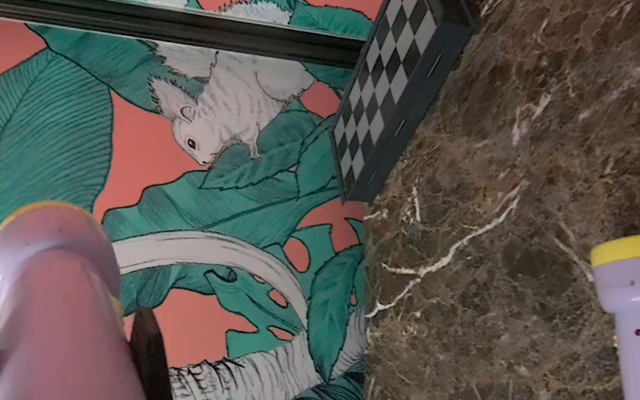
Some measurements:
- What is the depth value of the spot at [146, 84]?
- 68.9 cm
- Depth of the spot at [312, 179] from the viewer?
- 73.2 cm
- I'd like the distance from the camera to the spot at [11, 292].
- 13.7 cm
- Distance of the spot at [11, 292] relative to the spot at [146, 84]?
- 59.7 cm
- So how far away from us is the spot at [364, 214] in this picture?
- 68.4 cm
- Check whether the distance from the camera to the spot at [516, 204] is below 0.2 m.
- no
